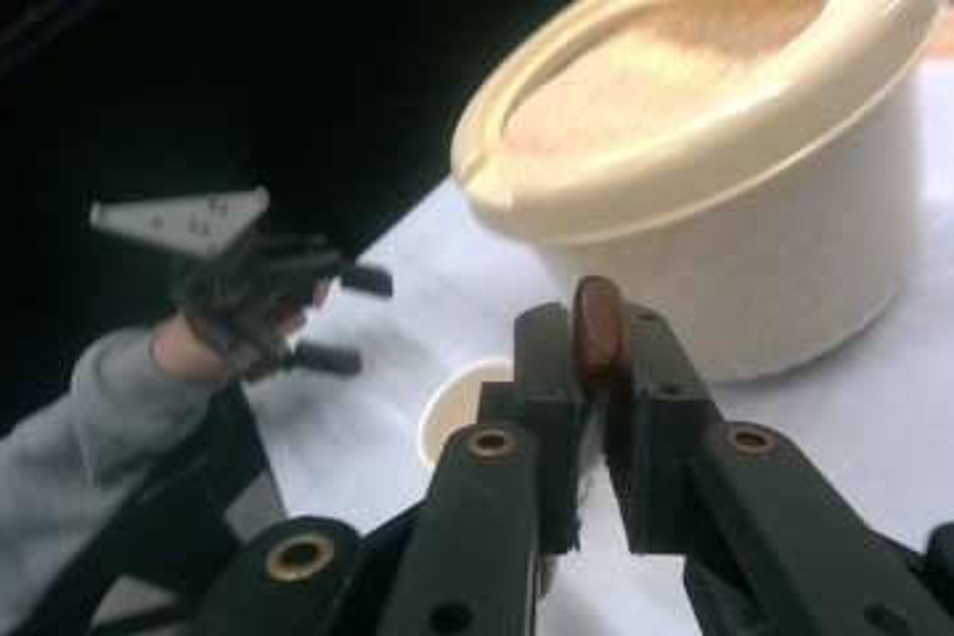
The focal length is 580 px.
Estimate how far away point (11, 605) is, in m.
0.434
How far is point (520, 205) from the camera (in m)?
0.203
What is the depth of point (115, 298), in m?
1.056
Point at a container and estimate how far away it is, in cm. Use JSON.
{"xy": [714, 170], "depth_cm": 17.3}
